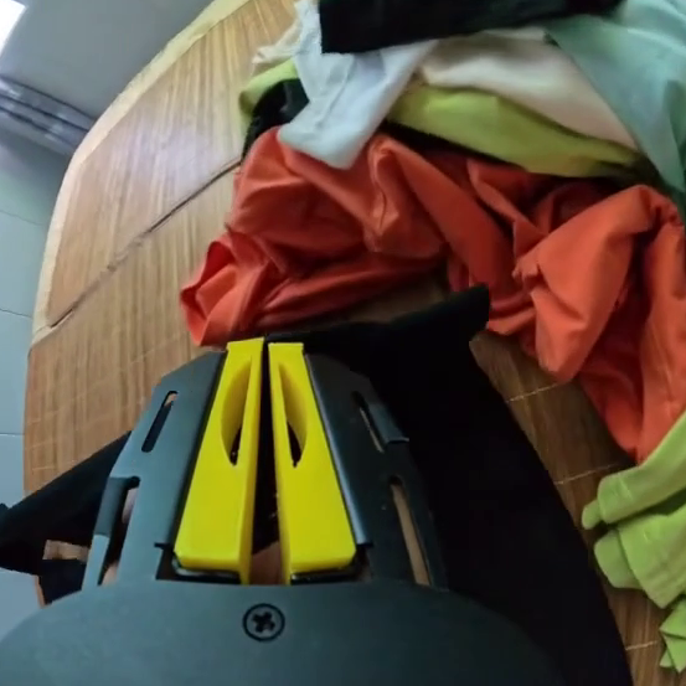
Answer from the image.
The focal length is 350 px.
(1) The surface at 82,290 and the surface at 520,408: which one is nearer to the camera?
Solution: The surface at 520,408
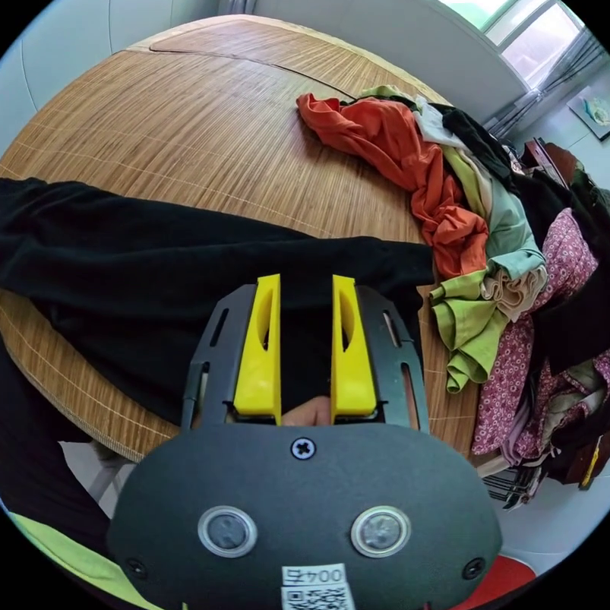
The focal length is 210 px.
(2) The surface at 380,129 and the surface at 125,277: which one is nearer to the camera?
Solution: The surface at 125,277
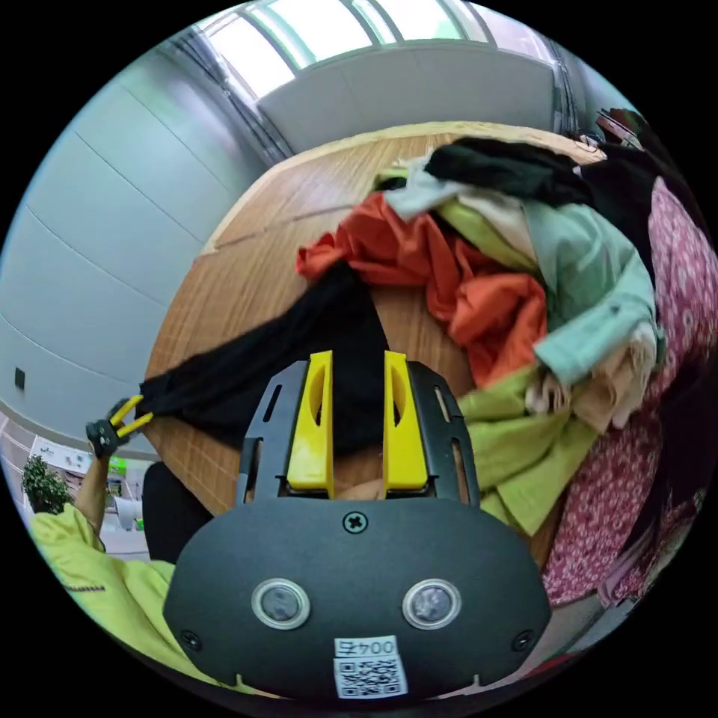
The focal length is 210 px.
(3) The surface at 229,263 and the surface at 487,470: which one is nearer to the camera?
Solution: The surface at 487,470
